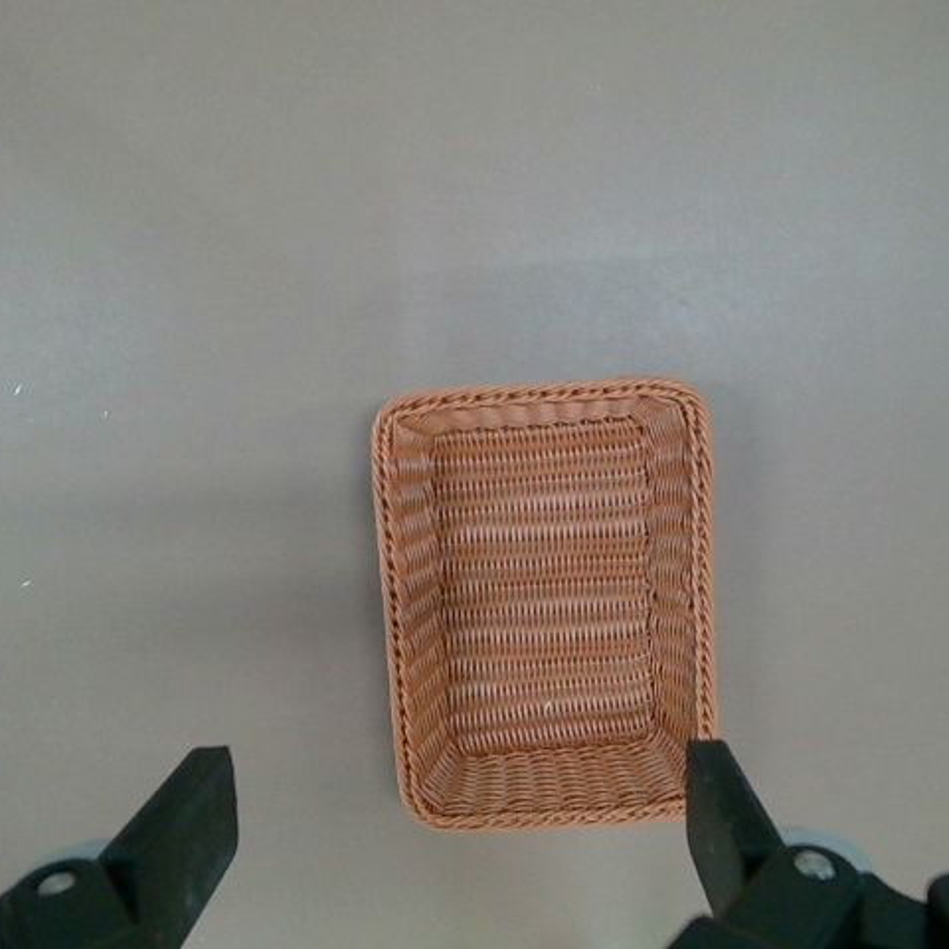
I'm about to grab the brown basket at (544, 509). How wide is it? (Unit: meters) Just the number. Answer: 0.239
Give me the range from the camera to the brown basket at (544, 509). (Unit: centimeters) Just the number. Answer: 60.9
